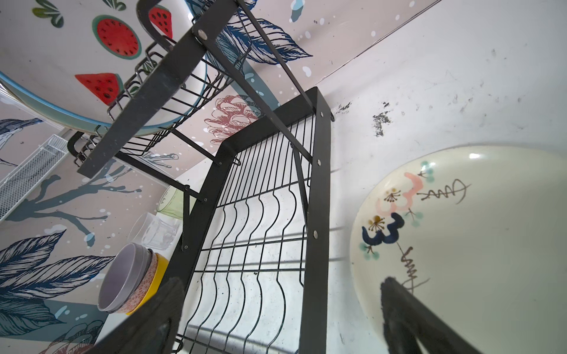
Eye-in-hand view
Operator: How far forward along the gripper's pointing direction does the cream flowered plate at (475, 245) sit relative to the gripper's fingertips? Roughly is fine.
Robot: That'd be 6 cm.
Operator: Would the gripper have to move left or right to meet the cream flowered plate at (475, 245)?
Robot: Easy: right.
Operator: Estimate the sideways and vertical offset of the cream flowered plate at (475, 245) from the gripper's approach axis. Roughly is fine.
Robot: Go 17 cm right and 4 cm down.
